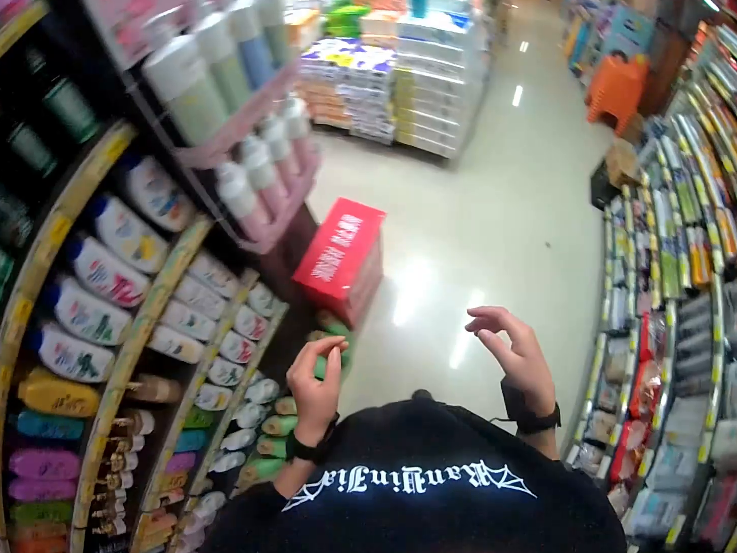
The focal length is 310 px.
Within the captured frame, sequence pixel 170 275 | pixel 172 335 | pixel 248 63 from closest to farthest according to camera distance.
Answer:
pixel 248 63 → pixel 170 275 → pixel 172 335

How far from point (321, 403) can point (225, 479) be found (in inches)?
50.01

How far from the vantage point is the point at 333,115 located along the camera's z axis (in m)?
1.757

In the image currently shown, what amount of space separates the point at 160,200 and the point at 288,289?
67.1 cm

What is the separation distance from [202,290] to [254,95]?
1.517ft

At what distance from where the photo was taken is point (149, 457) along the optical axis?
0.606m

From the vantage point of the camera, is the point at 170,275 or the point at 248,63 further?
the point at 170,275

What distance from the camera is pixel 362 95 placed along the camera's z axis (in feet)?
5.122

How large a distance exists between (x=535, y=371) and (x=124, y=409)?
885mm

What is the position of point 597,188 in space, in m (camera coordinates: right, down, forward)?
(1.566, -0.597, 1.621)

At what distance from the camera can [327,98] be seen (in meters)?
1.643

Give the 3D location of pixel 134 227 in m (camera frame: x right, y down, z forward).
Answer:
(-0.417, -0.091, 0.436)

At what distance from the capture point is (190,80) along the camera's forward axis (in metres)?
0.312

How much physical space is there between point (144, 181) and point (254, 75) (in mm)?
270

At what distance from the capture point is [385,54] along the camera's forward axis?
1411 millimetres

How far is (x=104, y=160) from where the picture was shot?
0.294m

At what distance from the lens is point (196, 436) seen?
2.829 ft

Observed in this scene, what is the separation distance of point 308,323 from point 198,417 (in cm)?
58.3

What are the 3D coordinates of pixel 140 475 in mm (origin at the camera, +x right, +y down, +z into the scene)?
(-657, 583, 576)

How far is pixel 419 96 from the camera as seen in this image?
1.474 meters

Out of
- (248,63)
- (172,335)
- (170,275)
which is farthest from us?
(172,335)
